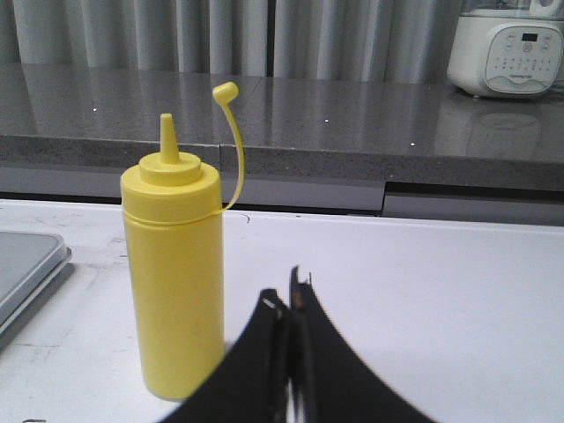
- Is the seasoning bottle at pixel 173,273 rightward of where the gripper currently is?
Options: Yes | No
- No
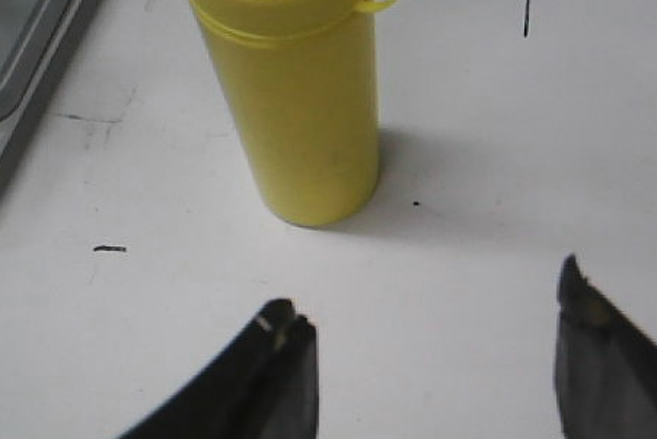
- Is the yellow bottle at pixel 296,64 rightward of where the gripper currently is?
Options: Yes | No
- No
